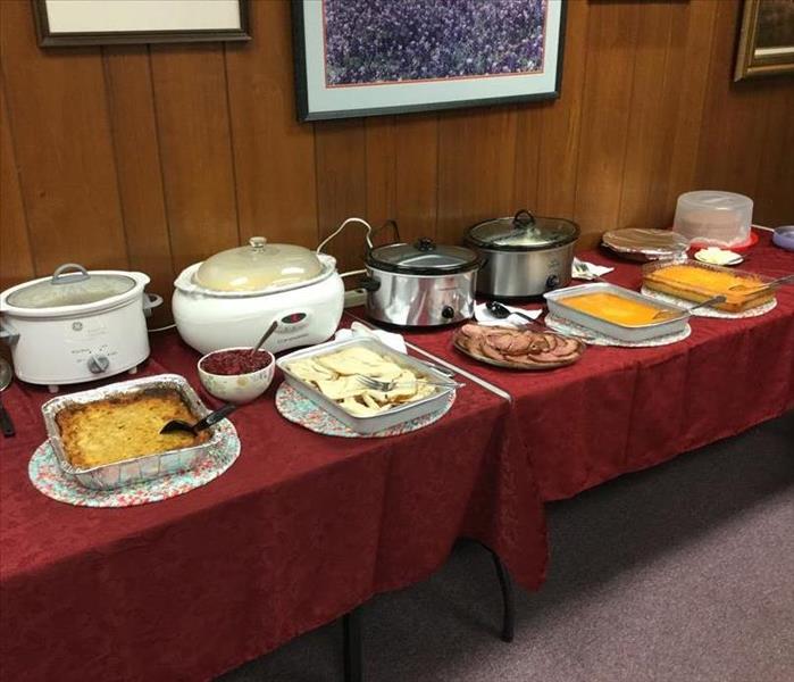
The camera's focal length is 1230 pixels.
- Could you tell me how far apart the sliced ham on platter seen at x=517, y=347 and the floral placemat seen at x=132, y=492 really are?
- About 98 cm
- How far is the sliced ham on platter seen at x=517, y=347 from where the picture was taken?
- About 284 cm
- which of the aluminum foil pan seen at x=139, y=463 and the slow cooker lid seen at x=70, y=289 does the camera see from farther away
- The slow cooker lid
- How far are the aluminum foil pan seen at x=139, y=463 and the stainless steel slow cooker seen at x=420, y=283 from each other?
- About 92 cm
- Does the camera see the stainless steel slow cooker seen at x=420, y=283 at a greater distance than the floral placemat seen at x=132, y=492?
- Yes
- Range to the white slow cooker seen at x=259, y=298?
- About 272 cm
